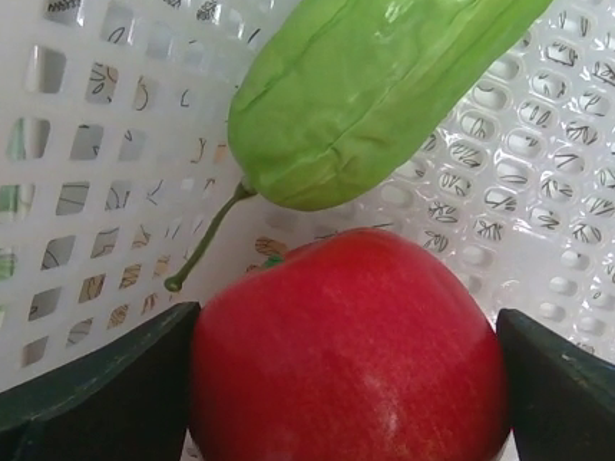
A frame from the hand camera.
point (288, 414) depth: 0.101 m
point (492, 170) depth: 0.172 m
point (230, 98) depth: 0.151 m
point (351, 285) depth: 0.111 m
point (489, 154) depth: 0.171 m
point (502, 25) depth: 0.126 m
